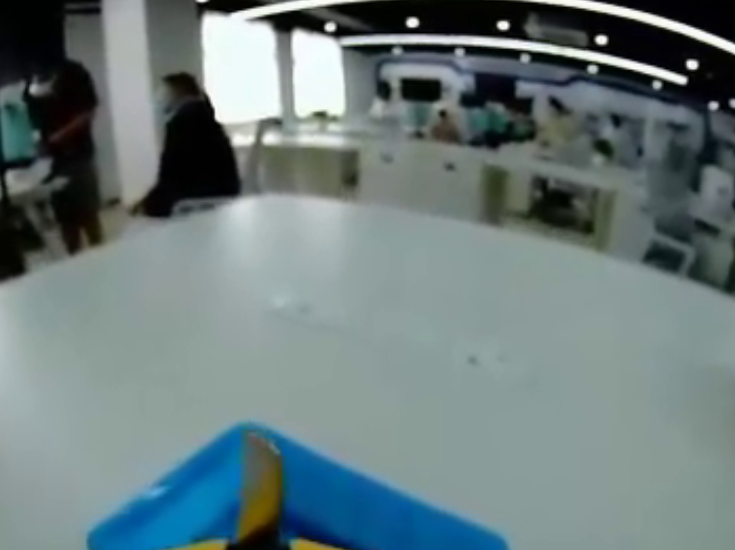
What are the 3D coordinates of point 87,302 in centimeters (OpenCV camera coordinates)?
(-36.7, 3.1, 50.4)

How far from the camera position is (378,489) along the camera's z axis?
212mm

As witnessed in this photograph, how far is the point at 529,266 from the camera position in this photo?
72.1cm

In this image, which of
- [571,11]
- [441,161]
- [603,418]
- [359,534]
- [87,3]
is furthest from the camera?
[571,11]

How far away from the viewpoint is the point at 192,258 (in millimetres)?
670

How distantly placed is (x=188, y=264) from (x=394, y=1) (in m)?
5.394

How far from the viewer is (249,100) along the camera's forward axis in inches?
198.06

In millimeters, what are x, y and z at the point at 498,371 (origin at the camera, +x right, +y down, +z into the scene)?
(132, 91, 421)

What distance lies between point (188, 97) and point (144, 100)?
1.998m

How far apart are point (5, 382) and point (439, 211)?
245.6 cm

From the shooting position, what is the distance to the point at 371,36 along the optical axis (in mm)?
5573

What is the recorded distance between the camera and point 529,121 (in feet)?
15.526

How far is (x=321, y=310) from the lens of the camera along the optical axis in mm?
519

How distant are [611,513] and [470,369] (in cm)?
20.0

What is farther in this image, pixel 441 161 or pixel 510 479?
pixel 441 161

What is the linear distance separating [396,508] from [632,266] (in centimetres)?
79.8

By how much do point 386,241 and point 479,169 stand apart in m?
1.843

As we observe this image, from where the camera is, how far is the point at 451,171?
2.503 metres

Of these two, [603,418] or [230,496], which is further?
[603,418]

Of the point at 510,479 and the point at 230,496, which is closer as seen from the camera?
the point at 230,496

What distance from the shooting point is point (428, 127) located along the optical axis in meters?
5.210

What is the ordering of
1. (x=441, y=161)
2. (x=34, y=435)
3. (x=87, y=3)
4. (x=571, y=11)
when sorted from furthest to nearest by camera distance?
1. (x=571, y=11)
2. (x=87, y=3)
3. (x=441, y=161)
4. (x=34, y=435)

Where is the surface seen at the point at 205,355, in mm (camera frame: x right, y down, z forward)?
(-157, 78, 410)
